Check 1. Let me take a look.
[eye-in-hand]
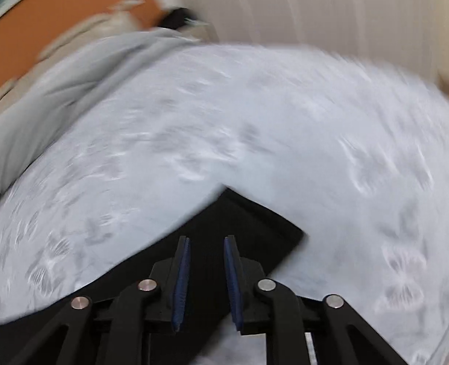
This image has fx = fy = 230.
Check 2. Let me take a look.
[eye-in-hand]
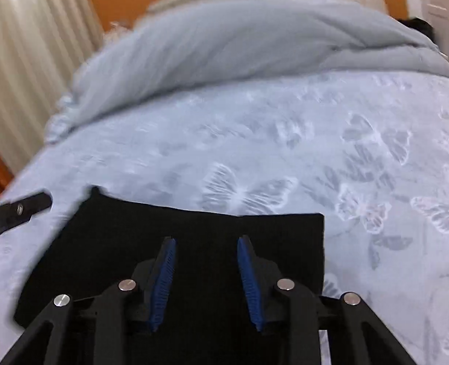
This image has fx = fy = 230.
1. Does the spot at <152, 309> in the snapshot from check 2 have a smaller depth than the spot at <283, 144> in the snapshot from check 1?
yes
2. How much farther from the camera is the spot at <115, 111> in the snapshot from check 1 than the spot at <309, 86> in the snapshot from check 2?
13.3 centimeters
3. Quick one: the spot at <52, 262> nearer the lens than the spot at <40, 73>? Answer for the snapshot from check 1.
yes
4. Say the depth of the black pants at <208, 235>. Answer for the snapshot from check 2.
24.1 centimeters
